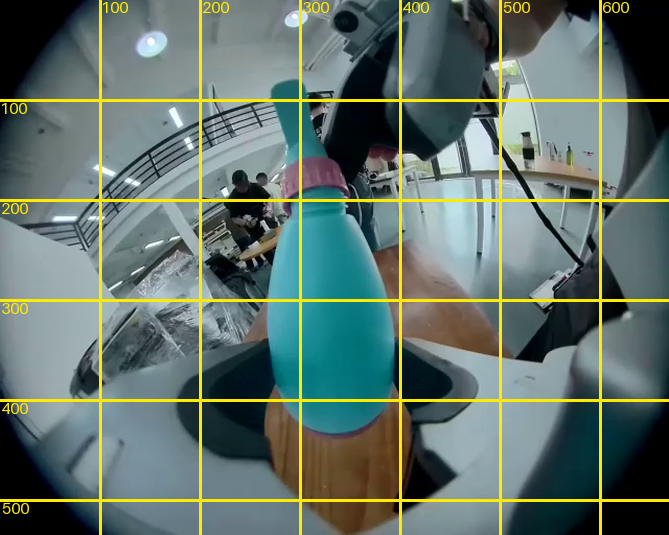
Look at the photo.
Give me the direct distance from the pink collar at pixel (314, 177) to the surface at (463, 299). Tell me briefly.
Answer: Estimated: 34.5 centimeters.
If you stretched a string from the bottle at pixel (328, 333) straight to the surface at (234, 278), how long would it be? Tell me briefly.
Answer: About 144.9 centimeters.
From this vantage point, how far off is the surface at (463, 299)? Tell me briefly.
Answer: The camera is 25.7 centimeters from the surface at (463, 299).
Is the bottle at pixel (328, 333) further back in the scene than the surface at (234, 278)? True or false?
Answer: False.
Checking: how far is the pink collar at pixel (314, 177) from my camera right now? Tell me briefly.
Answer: Roughly 6.8 centimeters.
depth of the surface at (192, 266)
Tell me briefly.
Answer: Maybe 53.1 centimeters.
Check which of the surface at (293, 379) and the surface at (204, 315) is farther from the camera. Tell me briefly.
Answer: The surface at (204, 315) is further.
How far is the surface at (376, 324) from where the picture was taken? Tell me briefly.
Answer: Estimated at 6.6 centimeters.
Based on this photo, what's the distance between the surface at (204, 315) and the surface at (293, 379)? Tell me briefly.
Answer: Best guess: 57.4 centimeters.
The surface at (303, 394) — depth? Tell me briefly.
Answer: Somewhere near 6.1 centimeters.
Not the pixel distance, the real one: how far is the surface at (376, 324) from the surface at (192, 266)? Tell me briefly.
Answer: Straight line: 76.5 centimeters.
